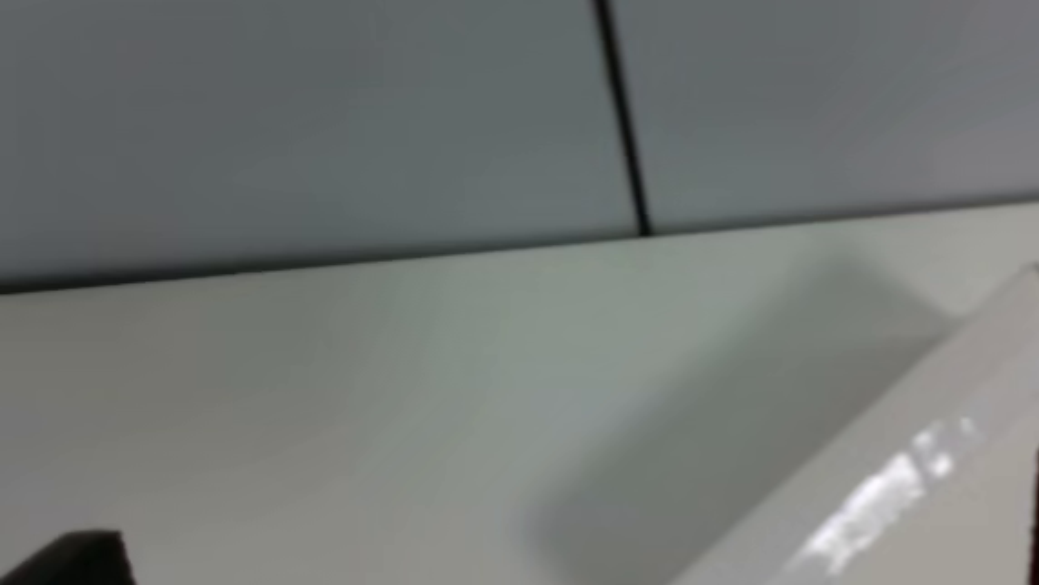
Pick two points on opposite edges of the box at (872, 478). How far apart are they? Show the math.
True size ≈ 2.7 cm
Endpoints: (836, 439), (906, 515)
Size in the image = √((906 − 836)² + (515 − 439)²) = 103 px
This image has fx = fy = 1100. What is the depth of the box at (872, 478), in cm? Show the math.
Distance = focal length × true size / size in the image = 1100 × 2.7 / 103 = 28.8 cm
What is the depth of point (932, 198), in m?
0.385
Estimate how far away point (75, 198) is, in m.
0.378
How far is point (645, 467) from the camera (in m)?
0.353
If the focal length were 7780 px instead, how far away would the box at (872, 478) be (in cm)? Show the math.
Distance = focal length × true size / size in the image = 7780 × 2.7 / 103 = 203.9 cm
